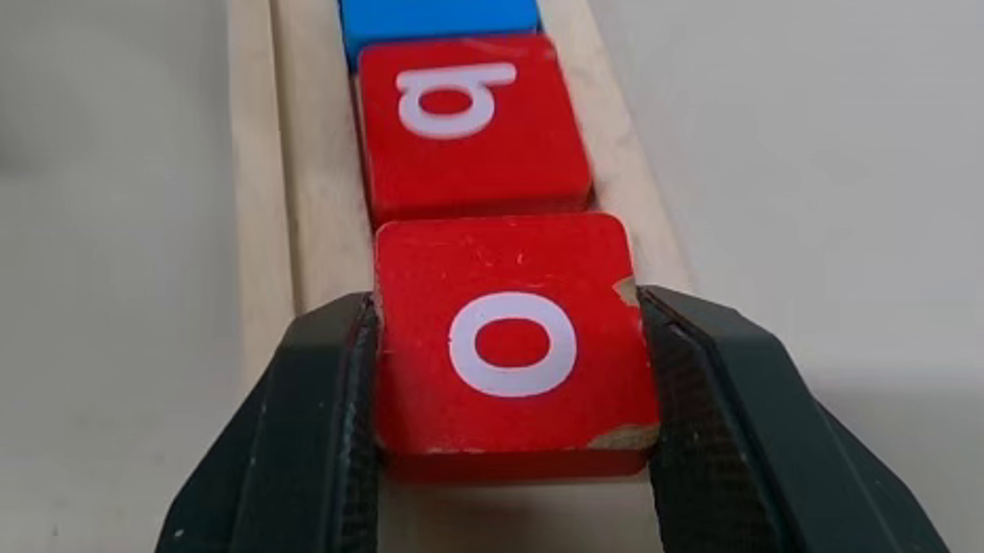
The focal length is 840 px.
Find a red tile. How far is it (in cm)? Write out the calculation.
Position in the image: (512, 357)
Endpoints: (509, 219), (519, 480)
Apparent size = √((519 - 509)² + (480 - 219)²) = 261 px
Real size ≈ 3.1 cm
Distance = focal length · real size / apparent size = 840 · 3.1 / 261 = 10.0 cm
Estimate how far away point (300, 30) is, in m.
0.138
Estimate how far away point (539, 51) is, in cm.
12.3
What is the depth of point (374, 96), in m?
0.118
